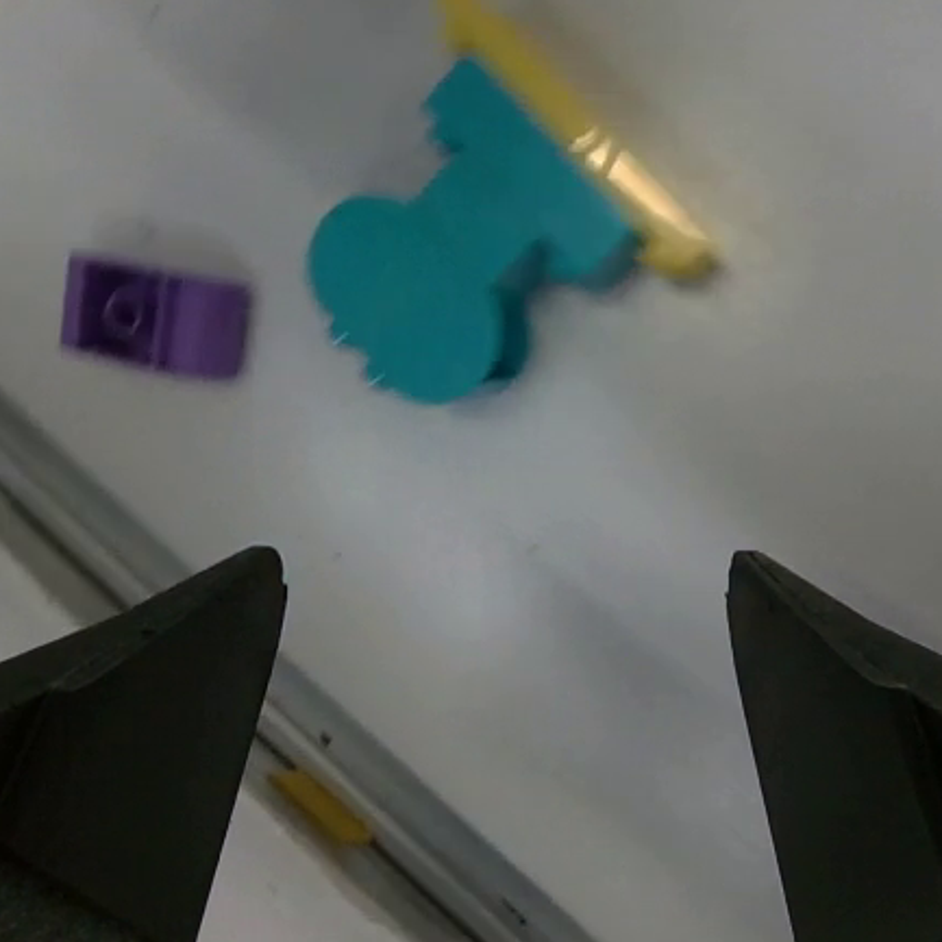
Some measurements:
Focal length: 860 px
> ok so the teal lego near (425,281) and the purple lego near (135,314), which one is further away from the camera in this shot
The purple lego.
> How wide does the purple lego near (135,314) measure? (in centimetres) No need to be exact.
3 cm.
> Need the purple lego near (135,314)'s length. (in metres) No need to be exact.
0.06 m.
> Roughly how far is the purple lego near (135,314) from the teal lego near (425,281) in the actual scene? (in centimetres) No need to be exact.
10 cm.
